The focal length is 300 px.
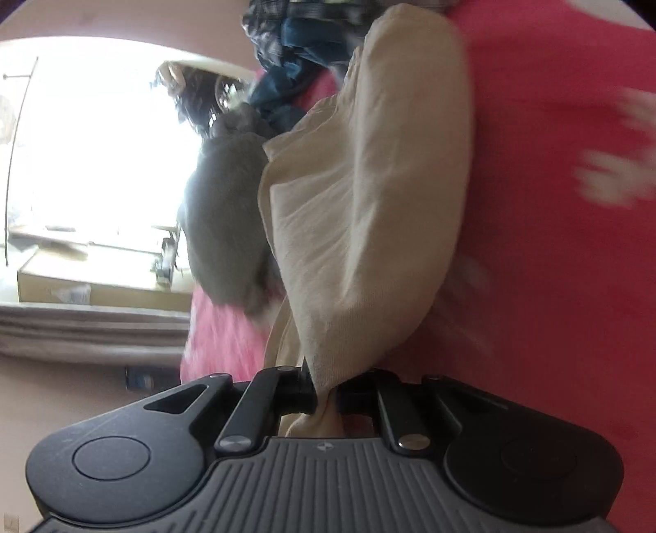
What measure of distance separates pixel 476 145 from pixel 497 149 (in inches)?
0.59

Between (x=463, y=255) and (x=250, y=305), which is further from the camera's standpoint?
(x=250, y=305)

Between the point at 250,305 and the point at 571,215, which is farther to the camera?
the point at 250,305

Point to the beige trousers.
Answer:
[369, 197]

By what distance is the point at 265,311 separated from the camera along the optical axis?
1.234ft

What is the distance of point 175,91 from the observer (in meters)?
1.502

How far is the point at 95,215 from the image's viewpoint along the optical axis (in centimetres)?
215.1

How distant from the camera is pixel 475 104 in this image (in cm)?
14.9

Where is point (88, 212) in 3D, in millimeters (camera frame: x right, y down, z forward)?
(-2178, -602, 2102)

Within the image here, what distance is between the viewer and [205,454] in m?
0.050

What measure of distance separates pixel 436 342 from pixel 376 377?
2.70 inches

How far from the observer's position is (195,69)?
55.87 inches

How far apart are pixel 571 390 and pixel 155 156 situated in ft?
9.451

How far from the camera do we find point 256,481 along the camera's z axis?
0.044 meters

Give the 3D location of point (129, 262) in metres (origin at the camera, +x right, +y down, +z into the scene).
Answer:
(-1.597, -0.133, 2.094)

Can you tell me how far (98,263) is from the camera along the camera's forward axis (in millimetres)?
1863

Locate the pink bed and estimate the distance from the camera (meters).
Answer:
(554, 287), 0.108 meters

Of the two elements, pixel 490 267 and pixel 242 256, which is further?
pixel 242 256

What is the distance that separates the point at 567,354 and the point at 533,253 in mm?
49
